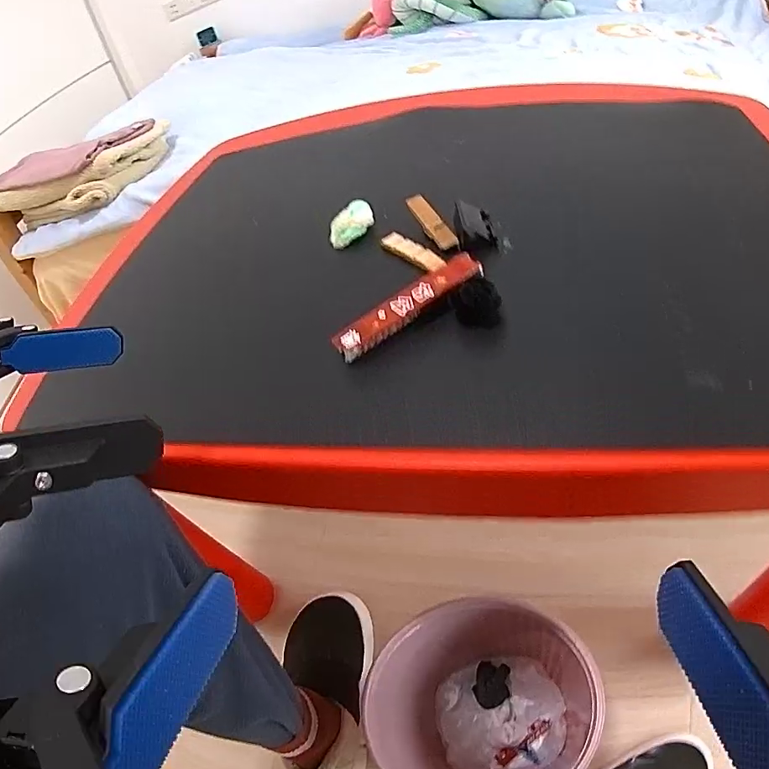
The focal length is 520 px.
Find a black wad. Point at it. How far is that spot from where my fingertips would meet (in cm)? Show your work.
Where the fingertips would meet: at (446, 570), depth: about 12.9 cm
Black wad: at (478, 304), depth: about 26.7 cm
Ahead = object depth - fingertip depth = 26.7 - 12.9 = 13.8 cm
Right of the fingertips: about 1.8 cm
Down from the fingertips: about -10.1 cm
Distance = sqrt(ahead^2 + right^2 + down^2) = sqrt(13.8^2 + 1.8^2 + (-10.1)^2) = 17.2 cm
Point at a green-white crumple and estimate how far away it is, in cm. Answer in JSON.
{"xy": [352, 224], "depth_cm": 34.5}
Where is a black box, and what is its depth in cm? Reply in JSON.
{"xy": [475, 224], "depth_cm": 32.2}
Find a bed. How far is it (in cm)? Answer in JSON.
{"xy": [696, 60], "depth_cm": 73.1}
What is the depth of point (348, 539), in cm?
74.6
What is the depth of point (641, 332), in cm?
25.3
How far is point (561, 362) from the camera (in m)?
0.251
